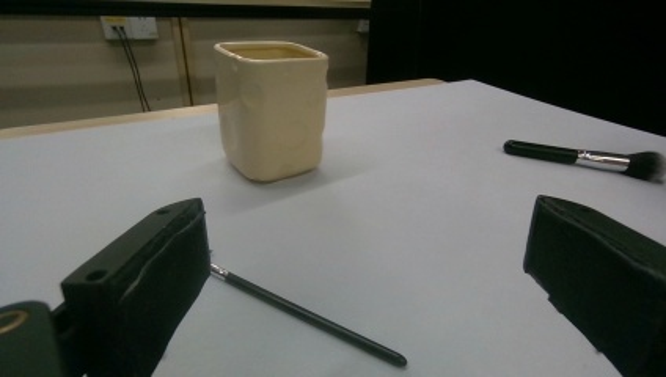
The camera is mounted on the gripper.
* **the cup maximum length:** 0.136 metres
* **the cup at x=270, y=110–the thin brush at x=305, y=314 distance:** 0.159 metres
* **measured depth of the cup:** 0.272 metres
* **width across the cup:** 0.095 metres
